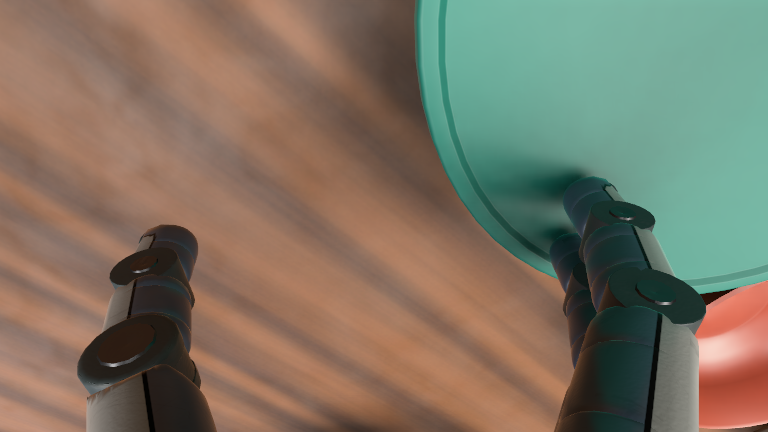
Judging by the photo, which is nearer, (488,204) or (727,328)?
(488,204)

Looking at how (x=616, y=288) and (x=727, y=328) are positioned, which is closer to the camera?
(x=616, y=288)

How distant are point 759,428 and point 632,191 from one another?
0.960 feet

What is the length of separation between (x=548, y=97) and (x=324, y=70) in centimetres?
8.1

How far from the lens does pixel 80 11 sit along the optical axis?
5.26 inches

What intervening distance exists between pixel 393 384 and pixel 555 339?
101 mm

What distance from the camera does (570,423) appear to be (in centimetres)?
5.2

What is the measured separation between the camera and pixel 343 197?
173 mm

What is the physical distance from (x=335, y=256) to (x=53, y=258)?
0.447 ft

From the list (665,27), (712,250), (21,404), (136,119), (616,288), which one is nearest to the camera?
(616,288)

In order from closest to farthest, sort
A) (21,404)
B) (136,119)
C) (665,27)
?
(665,27) < (136,119) < (21,404)

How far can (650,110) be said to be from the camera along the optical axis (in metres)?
0.106

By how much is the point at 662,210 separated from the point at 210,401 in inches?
10.40

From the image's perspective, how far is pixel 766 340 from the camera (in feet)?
0.683

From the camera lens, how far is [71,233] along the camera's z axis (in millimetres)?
180

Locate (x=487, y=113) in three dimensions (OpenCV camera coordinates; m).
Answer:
(0.028, -0.028, 0.106)

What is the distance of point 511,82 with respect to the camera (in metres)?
0.102

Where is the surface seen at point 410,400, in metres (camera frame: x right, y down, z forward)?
(0.017, 0.119, 0.251)

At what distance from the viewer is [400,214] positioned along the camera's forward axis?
17.8cm

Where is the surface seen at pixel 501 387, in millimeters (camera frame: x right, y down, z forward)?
(75, 109, 246)

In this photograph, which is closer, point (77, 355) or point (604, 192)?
point (604, 192)

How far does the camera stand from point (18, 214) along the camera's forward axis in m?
0.175

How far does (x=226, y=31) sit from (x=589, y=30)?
11.6 centimetres
